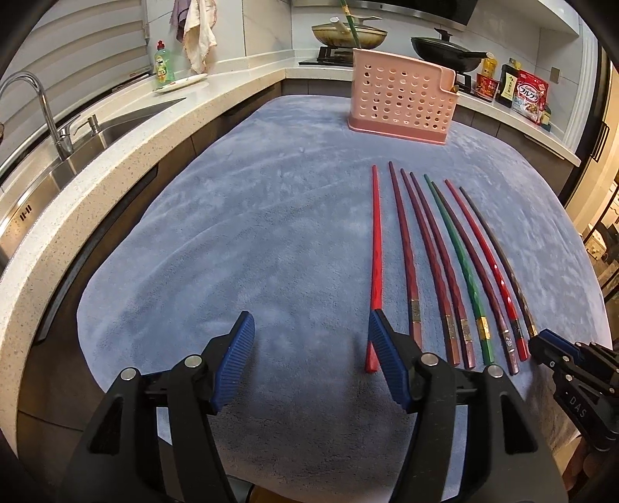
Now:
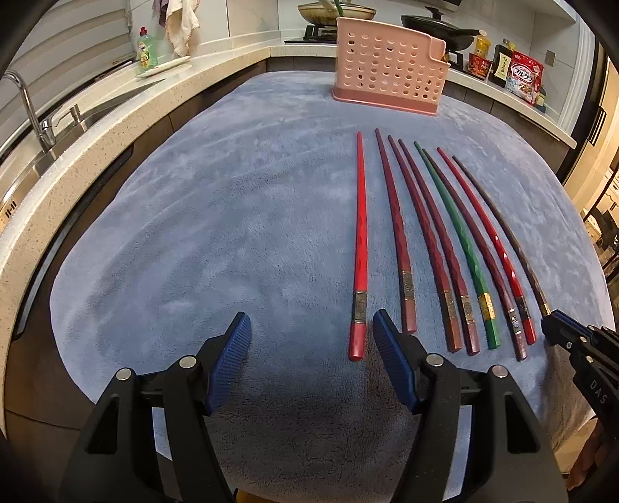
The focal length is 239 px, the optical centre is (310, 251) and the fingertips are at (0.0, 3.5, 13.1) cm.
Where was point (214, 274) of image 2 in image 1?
[248, 298]
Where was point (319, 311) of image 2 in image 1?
[341, 332]
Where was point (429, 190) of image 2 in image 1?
[437, 223]
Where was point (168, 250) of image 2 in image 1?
[203, 274]
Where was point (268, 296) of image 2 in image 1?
[297, 319]
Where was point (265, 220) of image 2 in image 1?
[294, 251]
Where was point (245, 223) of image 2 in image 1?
[275, 253]
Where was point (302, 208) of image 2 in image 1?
[325, 241]
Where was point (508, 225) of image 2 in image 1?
[506, 254]
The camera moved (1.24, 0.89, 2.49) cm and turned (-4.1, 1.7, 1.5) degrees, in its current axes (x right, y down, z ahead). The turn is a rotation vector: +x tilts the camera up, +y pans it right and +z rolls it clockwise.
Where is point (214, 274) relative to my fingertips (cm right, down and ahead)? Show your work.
Same point in image 1: (248, 298)
Lens distortion: too large to triangulate
Depth by eye ≈ 14.3 cm
Right of the camera ≈ -6.1 cm
Down from the camera ≈ 1.5 cm
Offset = (right, down, depth) - fingertips = (-6.1, 1.5, 14.3) - (0.0, 3.5, 13.1) = (-6.1, -2.0, 1.2) cm
Between the fingers? no
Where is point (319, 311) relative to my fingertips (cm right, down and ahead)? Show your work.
Same point in image 1: (341, 332)
Lens distortion: too large to triangulate
Depth by eye ≈ 13.2 cm
Right of the camera = (x - centre x) * depth / focal length = (319 - 310) * 13.2 / 239 = 0.5 cm
Down from the camera = (y - centre y) * depth / focal length = (311 - 251) * 13.2 / 239 = 3.3 cm
Offset = (right, down, depth) - fingertips = (0.5, 3.3, 13.2) - (0.0, 3.5, 13.1) = (0.5, -0.2, 0.1) cm
Between the fingers? yes
